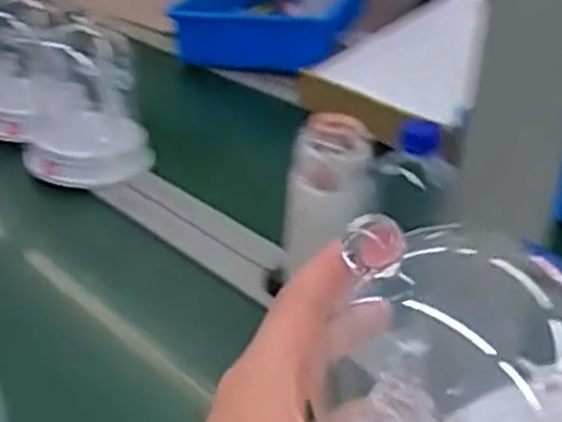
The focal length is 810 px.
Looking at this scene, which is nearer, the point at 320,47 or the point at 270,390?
the point at 270,390

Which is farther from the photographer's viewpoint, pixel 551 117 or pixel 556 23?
pixel 551 117

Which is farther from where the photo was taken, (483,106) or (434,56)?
(434,56)

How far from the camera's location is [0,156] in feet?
3.518

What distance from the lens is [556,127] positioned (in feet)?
1.793

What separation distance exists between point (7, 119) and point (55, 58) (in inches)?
4.99

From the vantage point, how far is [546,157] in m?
0.565

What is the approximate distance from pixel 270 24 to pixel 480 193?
0.807 meters

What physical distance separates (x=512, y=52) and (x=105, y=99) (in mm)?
638

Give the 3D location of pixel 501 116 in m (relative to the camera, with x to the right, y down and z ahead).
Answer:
(0.141, -0.061, 0.533)

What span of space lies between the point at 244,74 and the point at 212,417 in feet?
3.360

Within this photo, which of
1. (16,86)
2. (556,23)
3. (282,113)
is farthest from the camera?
(282,113)

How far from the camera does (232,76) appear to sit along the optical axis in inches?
51.62

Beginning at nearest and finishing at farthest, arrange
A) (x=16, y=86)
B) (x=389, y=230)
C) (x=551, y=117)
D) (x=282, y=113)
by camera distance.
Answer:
(x=389, y=230) < (x=551, y=117) < (x=16, y=86) < (x=282, y=113)

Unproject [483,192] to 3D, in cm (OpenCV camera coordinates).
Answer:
(13.9, -1.3, 57.7)

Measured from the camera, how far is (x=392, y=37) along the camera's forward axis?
1.276m

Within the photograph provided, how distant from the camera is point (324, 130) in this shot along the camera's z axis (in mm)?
689

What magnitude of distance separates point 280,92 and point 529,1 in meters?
0.814

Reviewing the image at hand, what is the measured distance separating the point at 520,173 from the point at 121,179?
0.527m

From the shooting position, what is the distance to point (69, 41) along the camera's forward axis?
95.8 centimetres

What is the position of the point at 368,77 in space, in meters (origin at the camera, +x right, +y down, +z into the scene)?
(0.144, -0.220, 1.350)

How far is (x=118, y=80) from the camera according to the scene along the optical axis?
986 mm

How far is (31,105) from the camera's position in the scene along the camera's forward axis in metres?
1.104
